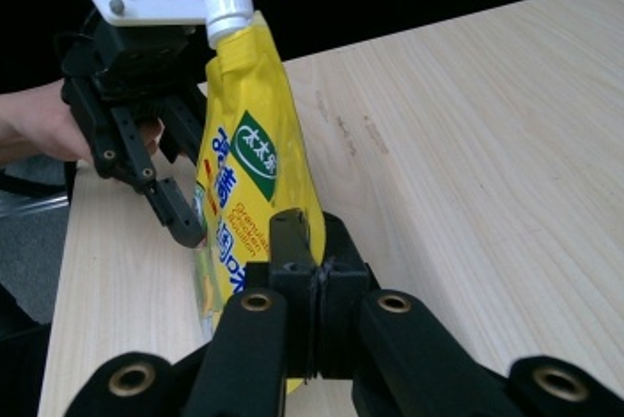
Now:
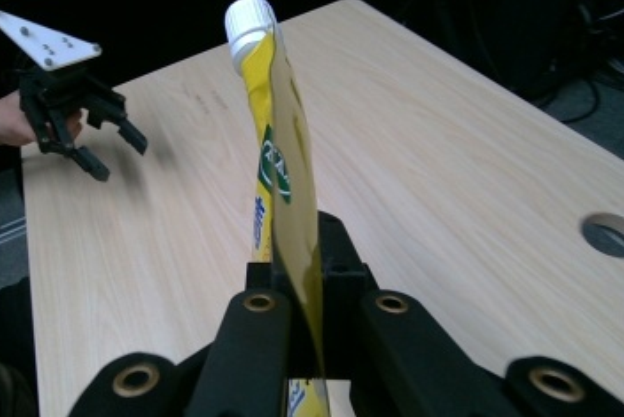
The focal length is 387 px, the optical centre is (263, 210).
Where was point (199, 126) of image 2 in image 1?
[338, 177]
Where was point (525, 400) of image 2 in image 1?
on the gripper
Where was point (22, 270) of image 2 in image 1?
hidden
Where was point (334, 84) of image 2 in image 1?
[591, 145]
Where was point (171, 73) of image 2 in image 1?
[301, 72]
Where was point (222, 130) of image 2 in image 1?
[377, 194]
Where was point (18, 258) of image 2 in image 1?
hidden
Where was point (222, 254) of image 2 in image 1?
out of view
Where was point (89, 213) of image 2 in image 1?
[148, 299]
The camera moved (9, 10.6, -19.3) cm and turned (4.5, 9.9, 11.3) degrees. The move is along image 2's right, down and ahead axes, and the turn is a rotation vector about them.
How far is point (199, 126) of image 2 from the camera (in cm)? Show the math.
Same point in image 1: (338, 177)
Lens distortion: small
Corrected for the turn = (338, 177) rotated by (-4.5, -9.9, -11.3) degrees = (266, 200)
Disparity in y = 200 - 126 = 74 px
Pixels from centre = 200 - 210 = -10 px
Depth = (focal length * move down - pixels from centre * move ahead) / disparity = (387 * 10.6 - (-10) * (-19.3)) / 74 = (4102.2 - 193) / 74 = 3909.2 / 74 = 52.8 cm
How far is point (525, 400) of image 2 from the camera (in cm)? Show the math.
Same point in image 1: it moves with the camera, so can't triangulate
Depth ≈ 5.2 cm
